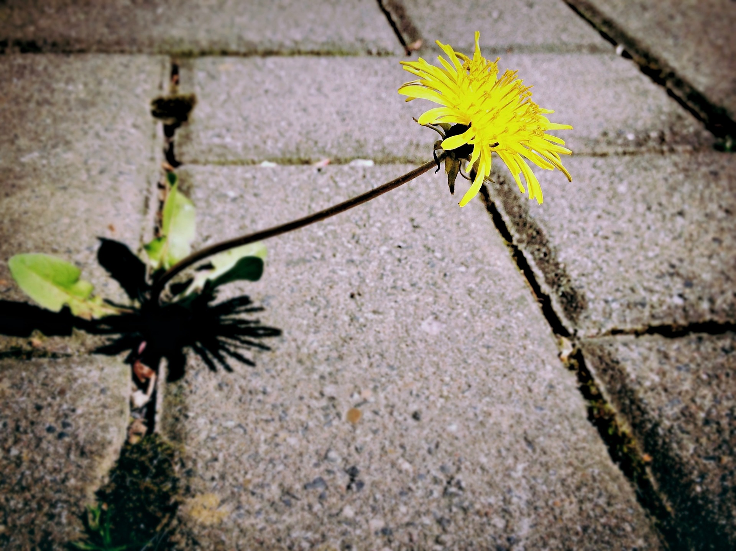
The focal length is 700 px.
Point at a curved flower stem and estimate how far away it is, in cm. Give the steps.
Pixel: (285, 226)
Endpoints: (151, 288), (444, 154)
Size in pixels = sqrt((444 - 151)**2 + (288 - 154)**2) = 322 px
True size ~ 8.0 cm
Depth = focal length * true size / size in pixels = 700 * 8.0 / 322 = 17.4 cm
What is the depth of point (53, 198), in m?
0.249
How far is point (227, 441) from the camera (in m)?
0.202
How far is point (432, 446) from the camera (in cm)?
20.6
